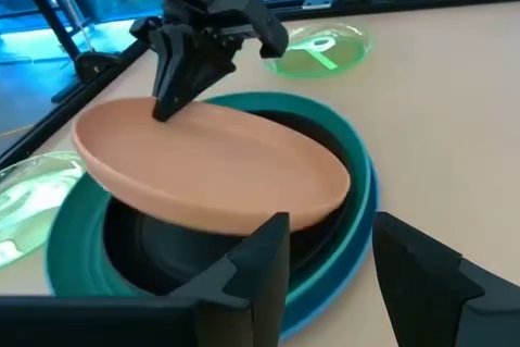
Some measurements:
### To centre the teal plate @ (71, 242) in the frame, would a right or left pan of the camera help?
left

### Cutting the print down the middle and keeping only the left piece, would you still have most of the blue plate @ (368, 200)?
no

